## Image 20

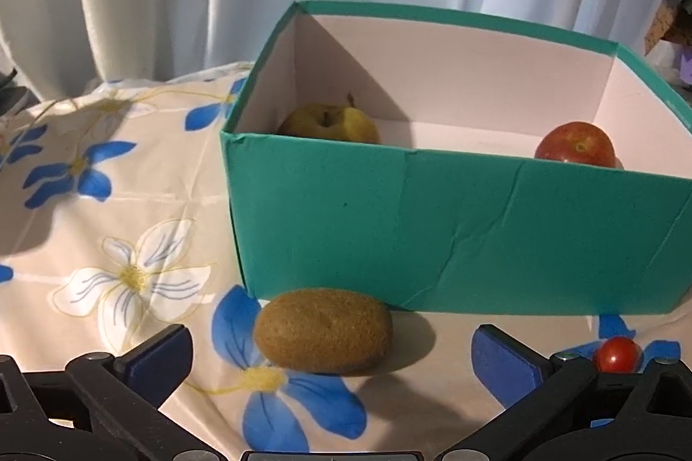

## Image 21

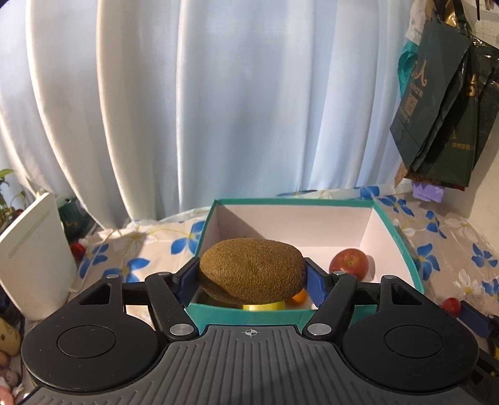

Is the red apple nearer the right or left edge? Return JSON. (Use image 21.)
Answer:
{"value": "right"}
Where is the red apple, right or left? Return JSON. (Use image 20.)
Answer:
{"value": "right"}
